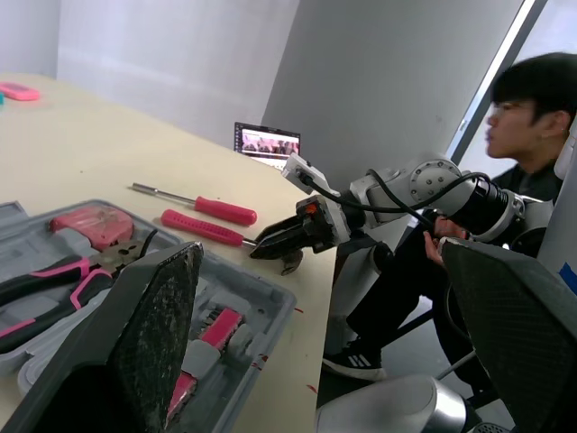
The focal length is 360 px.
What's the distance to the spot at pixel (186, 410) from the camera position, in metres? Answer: 0.209 m
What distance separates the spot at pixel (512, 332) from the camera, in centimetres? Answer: 7.2 cm
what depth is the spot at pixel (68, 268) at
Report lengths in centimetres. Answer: 26.7 cm
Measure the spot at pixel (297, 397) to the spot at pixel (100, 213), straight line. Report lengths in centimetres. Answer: 25.1 cm
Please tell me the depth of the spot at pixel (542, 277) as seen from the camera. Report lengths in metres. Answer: 0.069 m
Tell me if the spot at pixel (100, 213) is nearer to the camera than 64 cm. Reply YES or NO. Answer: YES
